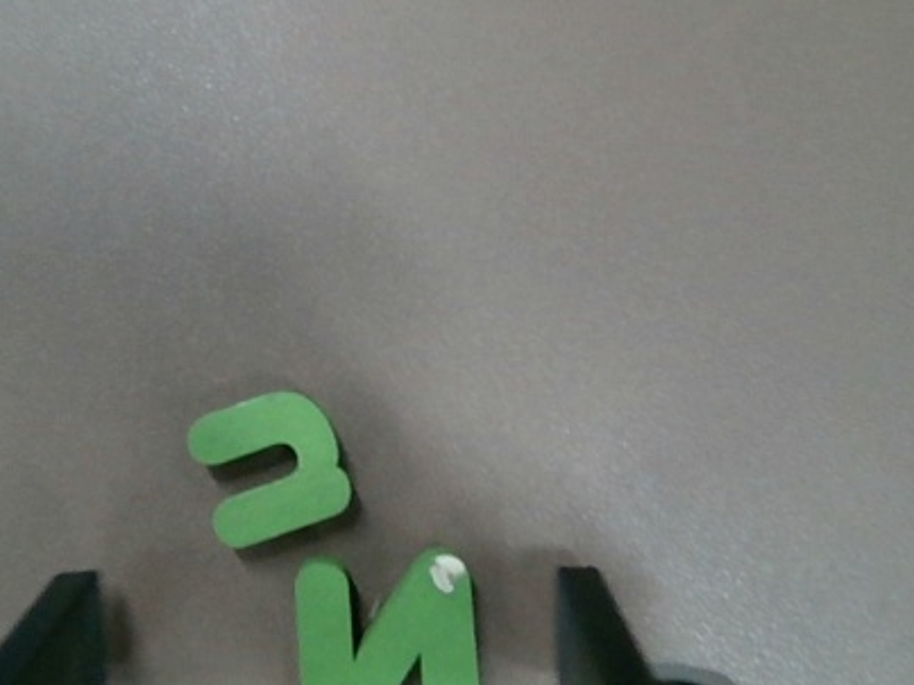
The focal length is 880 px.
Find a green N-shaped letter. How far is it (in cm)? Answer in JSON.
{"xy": [422, 629], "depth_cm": 14.8}
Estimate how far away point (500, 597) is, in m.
0.15
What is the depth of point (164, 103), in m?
0.17
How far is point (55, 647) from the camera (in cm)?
13.0
